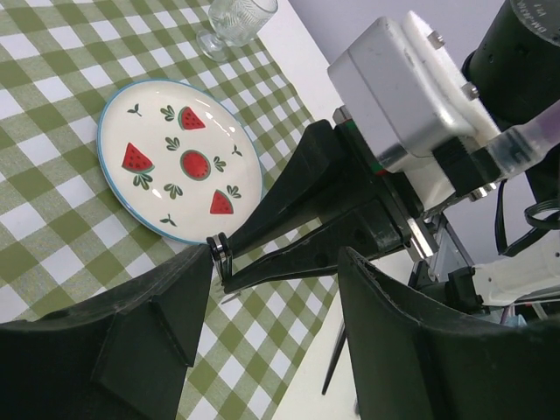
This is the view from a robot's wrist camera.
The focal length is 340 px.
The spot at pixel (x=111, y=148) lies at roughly 34.1 centimetres from the camera.
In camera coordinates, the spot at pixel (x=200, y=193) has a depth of 40.2 centimetres.
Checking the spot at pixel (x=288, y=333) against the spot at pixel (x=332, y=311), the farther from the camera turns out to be the spot at pixel (x=332, y=311).
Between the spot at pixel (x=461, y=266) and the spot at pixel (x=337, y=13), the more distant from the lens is the spot at pixel (x=461, y=266).
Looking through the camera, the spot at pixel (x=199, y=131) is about 43.1 centimetres away.
